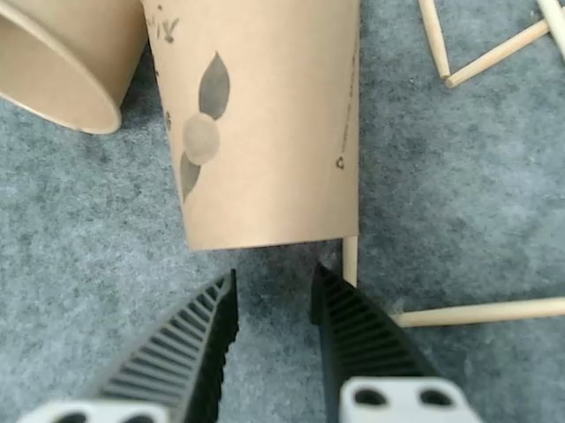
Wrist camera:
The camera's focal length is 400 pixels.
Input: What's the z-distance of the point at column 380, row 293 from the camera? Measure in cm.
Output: Roughly 12.6 centimetres.
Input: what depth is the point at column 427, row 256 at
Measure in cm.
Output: Roughly 12.5 centimetres.
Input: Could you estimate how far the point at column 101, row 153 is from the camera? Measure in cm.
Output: Roughly 14.5 centimetres.
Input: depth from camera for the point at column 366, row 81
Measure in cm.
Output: Roughly 13.5 centimetres.
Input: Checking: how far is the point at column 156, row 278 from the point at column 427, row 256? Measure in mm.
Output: Roughly 89 millimetres.
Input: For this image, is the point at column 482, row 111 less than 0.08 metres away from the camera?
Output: No.
